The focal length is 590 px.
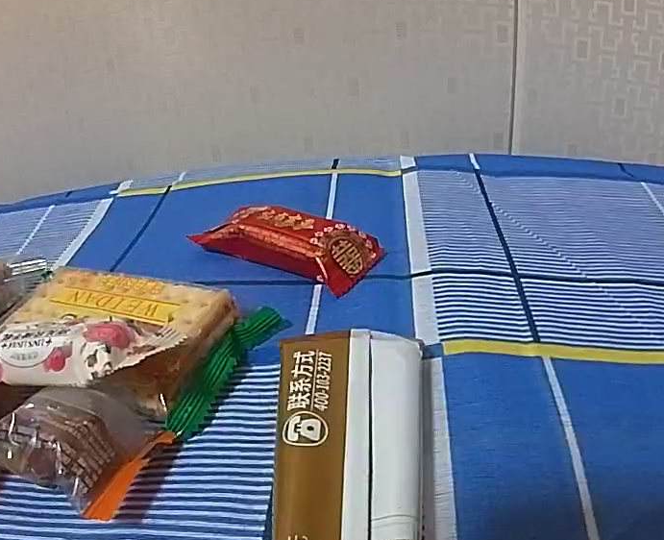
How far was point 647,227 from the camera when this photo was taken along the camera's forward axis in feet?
0.85

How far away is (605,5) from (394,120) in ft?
0.54

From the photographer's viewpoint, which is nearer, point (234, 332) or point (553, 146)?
point (234, 332)

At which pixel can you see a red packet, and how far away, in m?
(290,241), 0.234 m

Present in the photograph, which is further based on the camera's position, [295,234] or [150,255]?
[150,255]

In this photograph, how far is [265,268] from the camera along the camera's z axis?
244 mm

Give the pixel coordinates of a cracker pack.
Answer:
[136,313]

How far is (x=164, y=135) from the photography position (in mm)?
391

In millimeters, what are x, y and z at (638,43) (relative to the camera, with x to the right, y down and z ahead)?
(197, -164, 338)

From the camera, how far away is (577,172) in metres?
0.32

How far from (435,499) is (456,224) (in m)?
0.15

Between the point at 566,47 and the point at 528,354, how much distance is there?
257mm

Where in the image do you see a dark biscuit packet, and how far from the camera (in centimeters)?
(64, 438), 14.4 centimeters

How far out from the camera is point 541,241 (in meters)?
0.25

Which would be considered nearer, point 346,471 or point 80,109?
point 346,471

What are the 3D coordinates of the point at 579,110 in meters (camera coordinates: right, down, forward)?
(0.163, -0.116, 0.367)

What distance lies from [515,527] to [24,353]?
0.14 meters

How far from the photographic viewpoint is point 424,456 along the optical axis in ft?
0.49

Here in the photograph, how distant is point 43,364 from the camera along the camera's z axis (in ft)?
0.50

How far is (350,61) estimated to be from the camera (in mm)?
363
